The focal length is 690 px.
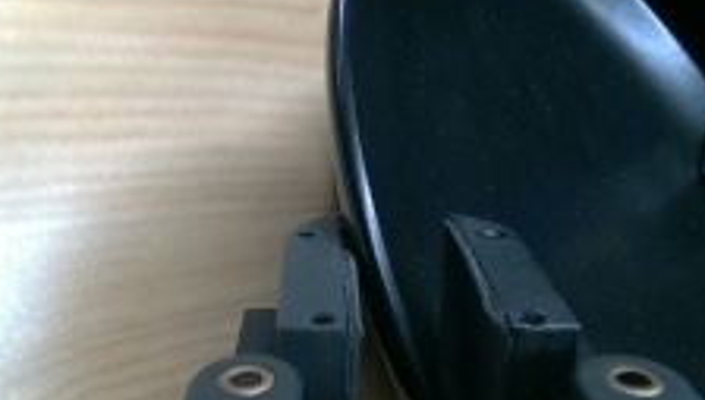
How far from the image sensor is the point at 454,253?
3.98 inches

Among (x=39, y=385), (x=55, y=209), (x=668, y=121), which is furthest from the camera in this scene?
(x=668, y=121)

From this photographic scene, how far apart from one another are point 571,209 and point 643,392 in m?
0.14

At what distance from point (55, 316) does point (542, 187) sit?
13.4 cm

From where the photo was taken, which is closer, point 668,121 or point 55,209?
point 55,209

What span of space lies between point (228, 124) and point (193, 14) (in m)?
0.04

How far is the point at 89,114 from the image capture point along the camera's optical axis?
6.76 inches

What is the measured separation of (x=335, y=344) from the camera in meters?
0.08

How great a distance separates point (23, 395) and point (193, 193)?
68 mm

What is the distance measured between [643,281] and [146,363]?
0.14 metres

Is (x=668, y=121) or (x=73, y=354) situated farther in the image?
(x=668, y=121)

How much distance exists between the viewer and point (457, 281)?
95mm

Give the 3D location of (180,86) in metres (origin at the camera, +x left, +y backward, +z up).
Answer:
(0.049, -0.196, 0.032)

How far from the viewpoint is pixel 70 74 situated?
0.571 feet

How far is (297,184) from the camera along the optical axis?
208mm

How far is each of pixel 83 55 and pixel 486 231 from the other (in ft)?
0.41

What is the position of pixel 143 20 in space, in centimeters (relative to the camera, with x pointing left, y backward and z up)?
(6.1, -19.9, 5.2)

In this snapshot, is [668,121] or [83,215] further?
[668,121]

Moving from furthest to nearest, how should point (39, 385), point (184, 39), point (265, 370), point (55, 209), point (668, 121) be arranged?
point (668, 121)
point (184, 39)
point (55, 209)
point (39, 385)
point (265, 370)

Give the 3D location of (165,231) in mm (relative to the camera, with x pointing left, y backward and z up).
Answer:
(47, -170, -8)

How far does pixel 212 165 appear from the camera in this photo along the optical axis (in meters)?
0.19

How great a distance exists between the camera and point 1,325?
134 mm

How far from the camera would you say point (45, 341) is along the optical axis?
0.14 meters
